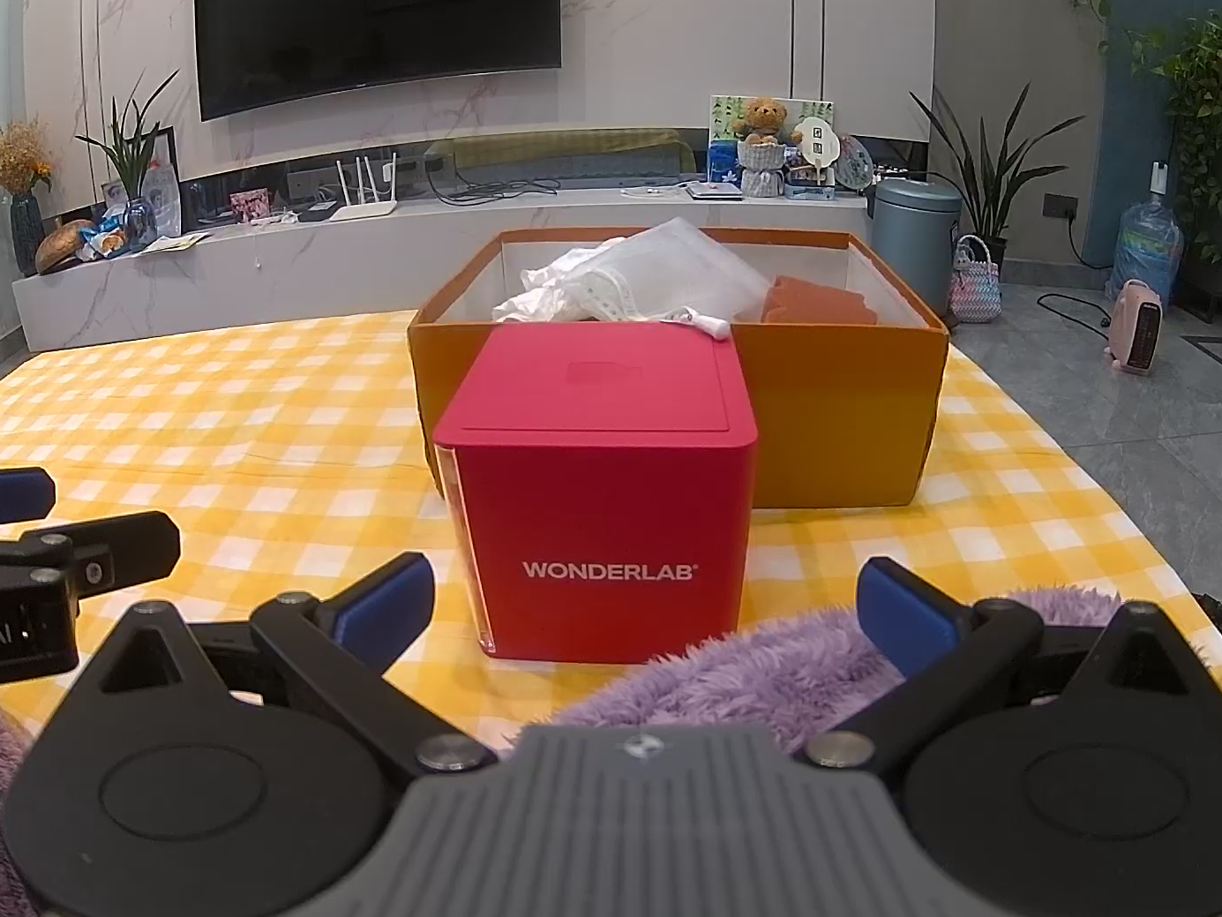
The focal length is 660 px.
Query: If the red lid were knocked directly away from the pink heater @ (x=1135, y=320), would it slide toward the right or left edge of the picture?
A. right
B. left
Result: B
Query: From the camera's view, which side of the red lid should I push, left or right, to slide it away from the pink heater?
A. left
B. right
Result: B
